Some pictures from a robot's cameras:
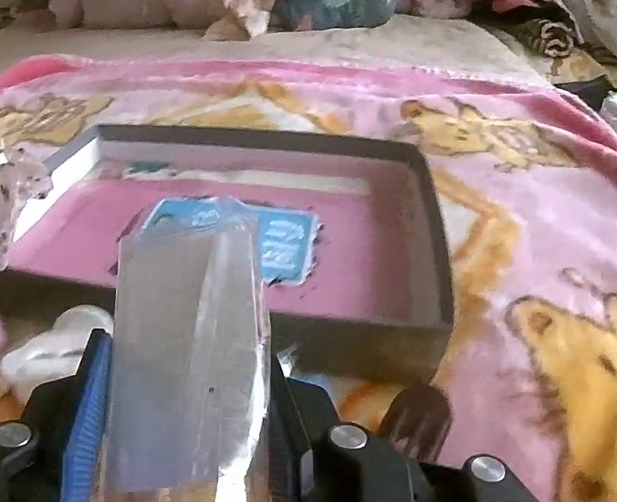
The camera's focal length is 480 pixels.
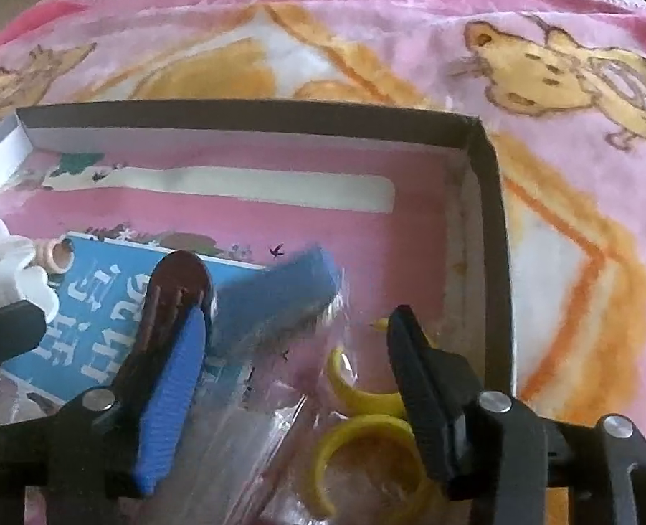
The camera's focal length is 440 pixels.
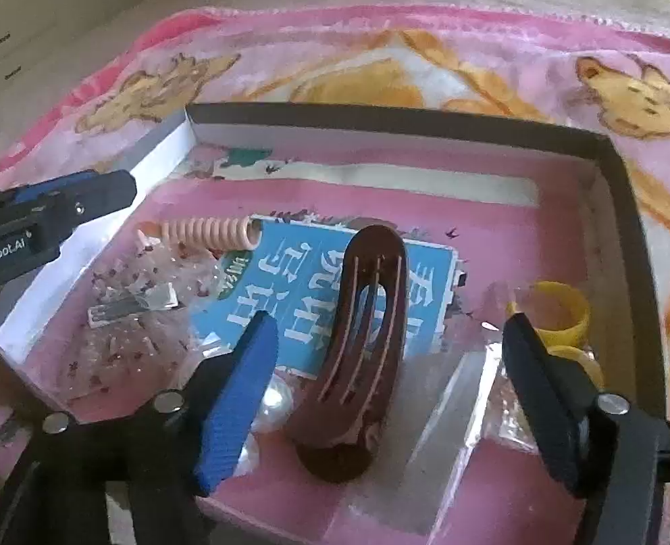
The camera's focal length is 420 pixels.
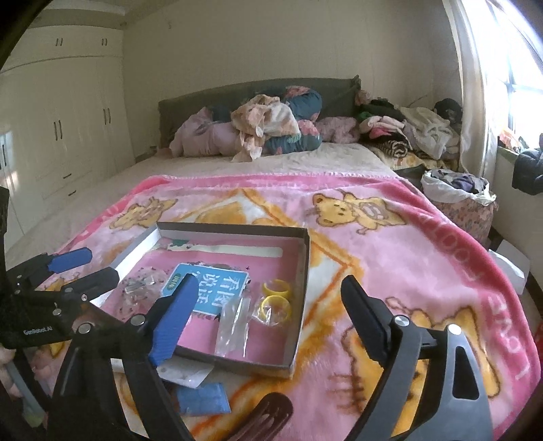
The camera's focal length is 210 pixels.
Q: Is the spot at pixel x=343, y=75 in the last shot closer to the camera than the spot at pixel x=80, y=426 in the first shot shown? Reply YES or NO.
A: NO
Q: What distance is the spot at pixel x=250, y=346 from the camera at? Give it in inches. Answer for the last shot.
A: around 7.4 inches
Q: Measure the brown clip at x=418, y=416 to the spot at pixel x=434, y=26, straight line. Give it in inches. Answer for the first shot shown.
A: around 53.5 inches
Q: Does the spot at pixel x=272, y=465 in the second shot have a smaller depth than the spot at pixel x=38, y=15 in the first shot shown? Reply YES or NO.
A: YES
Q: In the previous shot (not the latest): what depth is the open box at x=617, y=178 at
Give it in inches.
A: around 6.8 inches
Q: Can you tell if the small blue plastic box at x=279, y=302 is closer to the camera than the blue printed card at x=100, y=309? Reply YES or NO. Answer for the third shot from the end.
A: YES
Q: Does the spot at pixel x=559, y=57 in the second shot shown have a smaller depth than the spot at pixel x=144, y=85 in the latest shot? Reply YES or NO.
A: YES
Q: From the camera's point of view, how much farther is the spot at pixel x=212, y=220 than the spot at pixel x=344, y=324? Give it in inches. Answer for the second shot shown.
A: around 1.6 inches
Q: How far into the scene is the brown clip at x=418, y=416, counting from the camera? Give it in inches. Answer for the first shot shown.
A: around 7.9 inches
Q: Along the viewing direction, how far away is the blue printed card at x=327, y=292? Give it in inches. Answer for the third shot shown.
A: around 7.6 inches
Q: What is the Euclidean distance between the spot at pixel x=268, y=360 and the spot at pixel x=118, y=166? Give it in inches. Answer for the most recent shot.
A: around 115.8 inches
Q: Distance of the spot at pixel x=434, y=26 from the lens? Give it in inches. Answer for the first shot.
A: around 51.0 inches
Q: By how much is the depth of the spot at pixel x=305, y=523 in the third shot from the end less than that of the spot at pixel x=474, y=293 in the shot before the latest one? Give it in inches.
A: 2.8 inches
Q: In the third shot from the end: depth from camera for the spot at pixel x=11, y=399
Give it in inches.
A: around 4.8 inches
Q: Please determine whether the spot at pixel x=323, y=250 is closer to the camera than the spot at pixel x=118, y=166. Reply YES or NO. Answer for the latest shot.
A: YES
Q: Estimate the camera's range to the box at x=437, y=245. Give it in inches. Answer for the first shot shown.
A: around 11.3 inches
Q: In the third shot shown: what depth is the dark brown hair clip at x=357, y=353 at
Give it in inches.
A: around 6.1 inches
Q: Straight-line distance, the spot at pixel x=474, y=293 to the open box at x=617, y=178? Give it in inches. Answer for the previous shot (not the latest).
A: around 3.9 inches
